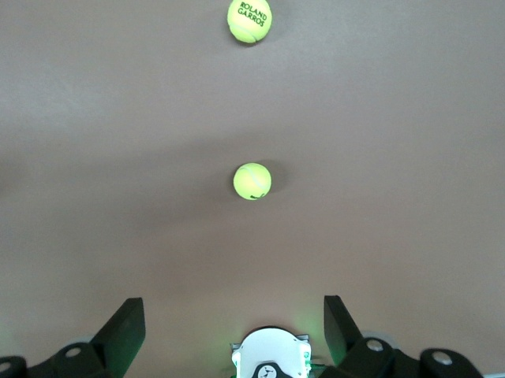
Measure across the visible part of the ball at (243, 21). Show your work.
Actual size ≈ 6.7 cm
Endpoints: (227, 21), (271, 21)
Apparent size = 271 − 227 = 44 px
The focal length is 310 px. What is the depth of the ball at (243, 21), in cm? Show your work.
Depth = focal length × actual size ÷ apparent size = 310 × 6.7 ÷ 44 = 47.2 cm
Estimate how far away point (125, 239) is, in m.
0.638
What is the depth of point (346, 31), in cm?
50.1
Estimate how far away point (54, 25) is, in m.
0.505
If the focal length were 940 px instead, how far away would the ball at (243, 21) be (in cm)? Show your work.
Depth = focal length × actual size ÷ apparent size = 940 × 6.7 ÷ 44 = 143.1 cm
